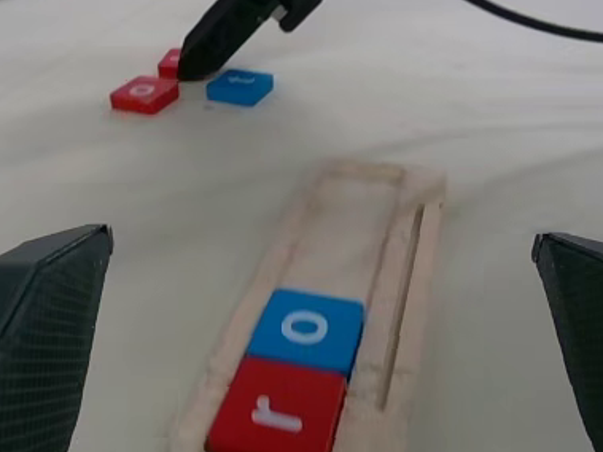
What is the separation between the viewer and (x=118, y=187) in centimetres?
28.7

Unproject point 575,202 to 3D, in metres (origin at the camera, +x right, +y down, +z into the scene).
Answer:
(0.117, -0.010, 0.269)

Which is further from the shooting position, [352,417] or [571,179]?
[571,179]

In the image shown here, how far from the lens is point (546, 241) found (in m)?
0.101

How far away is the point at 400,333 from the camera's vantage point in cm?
20.2

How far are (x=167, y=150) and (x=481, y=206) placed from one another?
0.509 ft

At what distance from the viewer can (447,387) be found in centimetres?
19.4

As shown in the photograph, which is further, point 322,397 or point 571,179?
point 571,179

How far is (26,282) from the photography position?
0.072 m

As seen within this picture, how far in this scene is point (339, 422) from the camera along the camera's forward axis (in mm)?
175

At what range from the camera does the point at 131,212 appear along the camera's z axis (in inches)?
10.59

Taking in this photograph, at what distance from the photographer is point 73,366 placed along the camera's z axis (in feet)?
0.269

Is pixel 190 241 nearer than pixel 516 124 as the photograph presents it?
Yes

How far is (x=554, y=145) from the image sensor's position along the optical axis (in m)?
0.312

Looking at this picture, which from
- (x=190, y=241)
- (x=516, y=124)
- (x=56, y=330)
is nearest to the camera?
(x=56, y=330)

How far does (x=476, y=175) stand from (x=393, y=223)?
60 mm

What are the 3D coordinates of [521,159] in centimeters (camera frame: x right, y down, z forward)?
(10.5, -3.2, 30.0)

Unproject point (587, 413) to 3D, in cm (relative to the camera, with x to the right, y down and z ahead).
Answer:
(4.0, 2.6, 8.9)

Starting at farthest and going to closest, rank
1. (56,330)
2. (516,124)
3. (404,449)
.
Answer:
(516,124)
(404,449)
(56,330)

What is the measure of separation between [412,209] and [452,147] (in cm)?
6.6

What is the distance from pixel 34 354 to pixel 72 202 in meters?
0.221

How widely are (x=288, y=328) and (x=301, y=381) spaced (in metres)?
0.021

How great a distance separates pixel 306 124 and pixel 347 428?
0.198 meters
